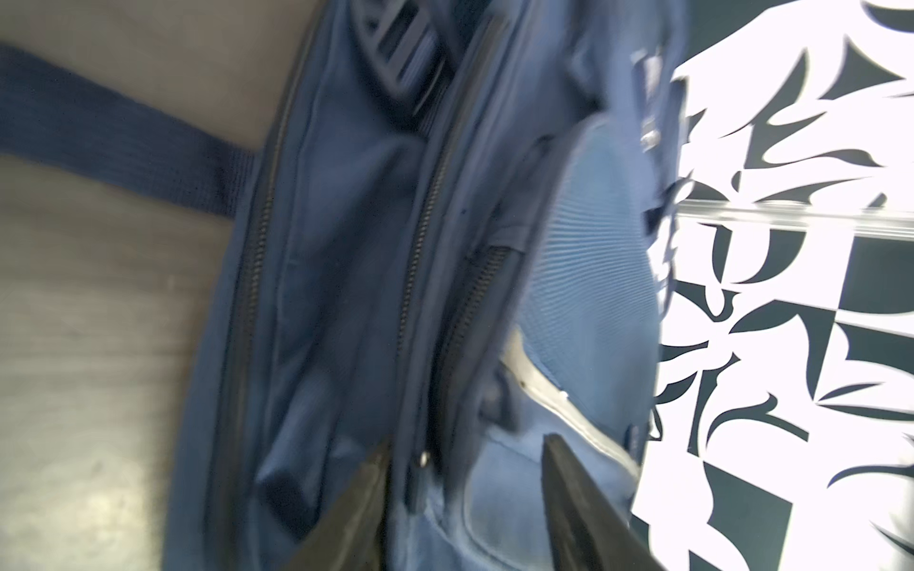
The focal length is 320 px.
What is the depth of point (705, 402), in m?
0.67
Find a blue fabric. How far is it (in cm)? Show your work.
Location: (87, 147)
Edges: (97, 179), (129, 99)
Span in pixels = √((129 − 97)² + (179 − 99)²) = 86 px
Physical span ≈ 2.3 cm
Depth = focal length × physical span / span in pixels = 320 × 2.3 / 86 = 8.6 cm
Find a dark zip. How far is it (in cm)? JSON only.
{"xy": [468, 96], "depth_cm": 9.0}
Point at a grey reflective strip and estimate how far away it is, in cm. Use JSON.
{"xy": [791, 219], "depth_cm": 62.3}
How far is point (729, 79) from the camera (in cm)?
38.1
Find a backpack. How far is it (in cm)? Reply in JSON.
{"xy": [404, 385], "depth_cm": 8.4}
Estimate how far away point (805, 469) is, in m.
0.56
